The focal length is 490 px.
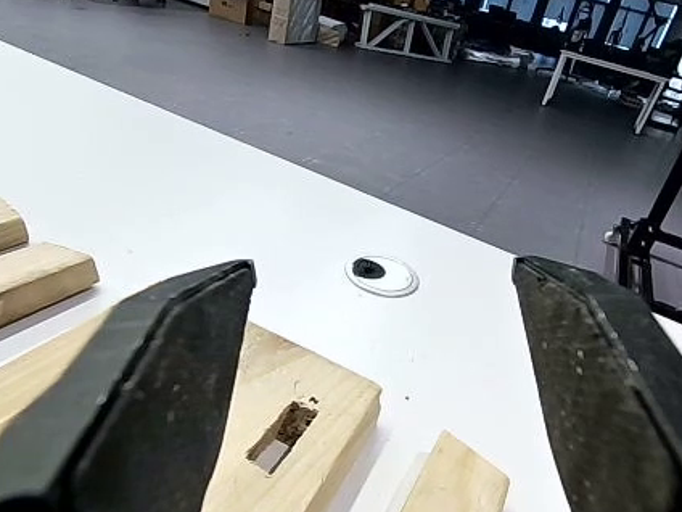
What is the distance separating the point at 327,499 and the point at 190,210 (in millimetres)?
278

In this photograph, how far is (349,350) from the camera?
0.983ft

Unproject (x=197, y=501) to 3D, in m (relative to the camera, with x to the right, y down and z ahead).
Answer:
(-0.022, 0.038, 0.078)

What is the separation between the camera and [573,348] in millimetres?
72

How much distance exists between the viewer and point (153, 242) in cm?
36.5

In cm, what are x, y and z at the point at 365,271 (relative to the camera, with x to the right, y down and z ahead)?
(2.0, 1.2, 37.8)

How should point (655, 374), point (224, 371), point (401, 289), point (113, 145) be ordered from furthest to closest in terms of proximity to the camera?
point (113, 145) > point (401, 289) > point (224, 371) > point (655, 374)

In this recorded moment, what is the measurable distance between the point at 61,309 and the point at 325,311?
0.154 metres

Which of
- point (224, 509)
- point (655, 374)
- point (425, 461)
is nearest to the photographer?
point (655, 374)

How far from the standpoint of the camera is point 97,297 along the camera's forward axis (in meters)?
0.302

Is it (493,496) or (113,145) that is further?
(113,145)

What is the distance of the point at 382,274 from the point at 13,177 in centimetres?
30.7

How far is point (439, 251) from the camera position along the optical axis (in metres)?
0.430

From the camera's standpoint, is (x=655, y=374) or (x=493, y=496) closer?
(x=655, y=374)

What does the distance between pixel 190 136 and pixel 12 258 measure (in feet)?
1.027

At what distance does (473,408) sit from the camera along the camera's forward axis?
27.5 centimetres

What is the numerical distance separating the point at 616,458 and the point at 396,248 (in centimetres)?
36.0

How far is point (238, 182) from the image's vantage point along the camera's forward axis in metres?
0.480

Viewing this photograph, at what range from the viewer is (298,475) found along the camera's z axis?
19.2cm

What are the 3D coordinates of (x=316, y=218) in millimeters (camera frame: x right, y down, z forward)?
(-22, -35, 444)

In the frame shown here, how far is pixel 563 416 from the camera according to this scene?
7.6 cm

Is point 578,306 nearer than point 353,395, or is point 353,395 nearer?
point 578,306

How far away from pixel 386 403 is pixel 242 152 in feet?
1.220
